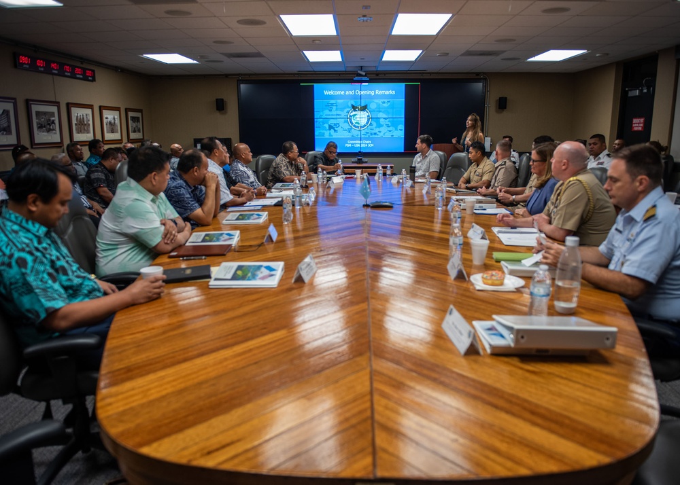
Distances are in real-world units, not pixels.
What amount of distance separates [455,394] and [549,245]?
120 centimetres

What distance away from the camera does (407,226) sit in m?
3.21

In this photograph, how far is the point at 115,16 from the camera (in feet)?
18.0

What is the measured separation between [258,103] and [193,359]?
998cm

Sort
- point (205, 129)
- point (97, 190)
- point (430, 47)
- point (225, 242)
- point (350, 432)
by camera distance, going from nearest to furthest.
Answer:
point (350, 432)
point (225, 242)
point (97, 190)
point (430, 47)
point (205, 129)

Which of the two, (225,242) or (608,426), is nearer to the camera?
(608,426)

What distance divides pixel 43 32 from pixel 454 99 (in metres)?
7.77

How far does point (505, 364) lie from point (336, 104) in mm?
9935

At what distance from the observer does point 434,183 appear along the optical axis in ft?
19.5

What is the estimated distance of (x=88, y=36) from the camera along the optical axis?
6.40 meters

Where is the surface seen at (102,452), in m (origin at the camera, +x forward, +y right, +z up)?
(2.06, -1.04, -0.92)

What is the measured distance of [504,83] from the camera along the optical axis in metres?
10.6

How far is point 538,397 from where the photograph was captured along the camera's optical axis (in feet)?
3.72

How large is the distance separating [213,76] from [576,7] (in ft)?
25.0

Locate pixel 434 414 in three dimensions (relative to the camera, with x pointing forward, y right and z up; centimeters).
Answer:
(107, 21, -39)

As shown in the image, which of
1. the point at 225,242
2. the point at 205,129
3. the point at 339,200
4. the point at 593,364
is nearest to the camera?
the point at 593,364

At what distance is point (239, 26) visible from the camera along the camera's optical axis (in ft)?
20.0

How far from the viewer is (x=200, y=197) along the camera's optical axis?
376 centimetres

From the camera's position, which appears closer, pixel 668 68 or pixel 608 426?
pixel 608 426

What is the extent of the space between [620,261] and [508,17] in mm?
4773

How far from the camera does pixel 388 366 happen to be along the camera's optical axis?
50.5 inches

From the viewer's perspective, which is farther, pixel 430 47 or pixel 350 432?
pixel 430 47

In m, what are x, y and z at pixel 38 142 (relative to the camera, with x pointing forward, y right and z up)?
(6.88, -4.40, 1.45)
